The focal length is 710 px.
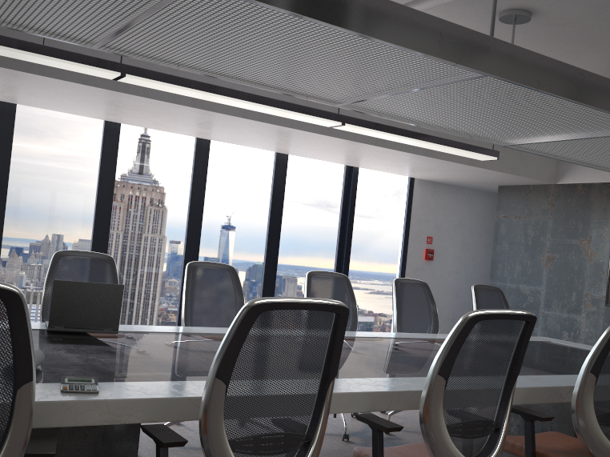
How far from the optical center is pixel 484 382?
9.65 feet

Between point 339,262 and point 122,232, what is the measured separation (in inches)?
125

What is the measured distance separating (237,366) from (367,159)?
272 inches

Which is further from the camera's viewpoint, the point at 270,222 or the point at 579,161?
the point at 270,222

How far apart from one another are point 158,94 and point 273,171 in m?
3.11

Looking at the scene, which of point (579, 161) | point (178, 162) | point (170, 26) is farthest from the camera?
point (178, 162)

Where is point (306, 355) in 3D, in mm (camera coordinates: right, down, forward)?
(4, 434, 2414)

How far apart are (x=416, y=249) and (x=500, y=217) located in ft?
4.29

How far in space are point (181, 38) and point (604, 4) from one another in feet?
11.1

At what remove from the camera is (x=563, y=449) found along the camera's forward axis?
3.54m

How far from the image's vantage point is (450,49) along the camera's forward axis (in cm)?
347

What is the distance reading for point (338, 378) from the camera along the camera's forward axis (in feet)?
10.6

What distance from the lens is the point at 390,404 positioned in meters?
3.03

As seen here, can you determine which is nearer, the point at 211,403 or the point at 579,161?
the point at 211,403

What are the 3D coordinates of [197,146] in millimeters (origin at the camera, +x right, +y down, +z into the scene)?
(-1330, -1018, 8780)

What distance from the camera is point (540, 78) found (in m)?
3.83

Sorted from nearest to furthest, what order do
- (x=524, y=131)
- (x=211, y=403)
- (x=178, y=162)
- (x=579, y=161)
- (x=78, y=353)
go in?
1. (x=211, y=403)
2. (x=78, y=353)
3. (x=524, y=131)
4. (x=579, y=161)
5. (x=178, y=162)

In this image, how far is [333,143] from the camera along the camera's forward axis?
7968 mm

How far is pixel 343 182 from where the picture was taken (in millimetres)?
10027

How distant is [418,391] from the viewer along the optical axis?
10.2 ft

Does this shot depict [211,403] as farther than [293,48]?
No

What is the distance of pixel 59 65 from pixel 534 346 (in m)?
4.12

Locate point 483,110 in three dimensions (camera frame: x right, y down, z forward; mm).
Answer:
(1141, -750, 4546)
